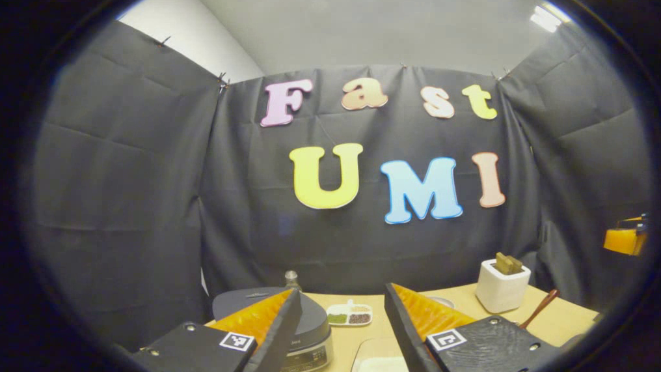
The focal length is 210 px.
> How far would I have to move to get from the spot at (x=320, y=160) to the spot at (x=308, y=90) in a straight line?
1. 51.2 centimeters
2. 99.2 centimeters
1
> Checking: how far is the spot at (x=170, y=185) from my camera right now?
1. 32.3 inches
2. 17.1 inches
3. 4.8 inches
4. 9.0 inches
1
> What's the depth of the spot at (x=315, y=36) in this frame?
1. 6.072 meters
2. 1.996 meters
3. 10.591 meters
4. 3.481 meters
2
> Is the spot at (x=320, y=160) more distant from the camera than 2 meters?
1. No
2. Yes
1
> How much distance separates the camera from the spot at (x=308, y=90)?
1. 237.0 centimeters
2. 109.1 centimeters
2
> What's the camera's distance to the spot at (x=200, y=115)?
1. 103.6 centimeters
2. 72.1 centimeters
1
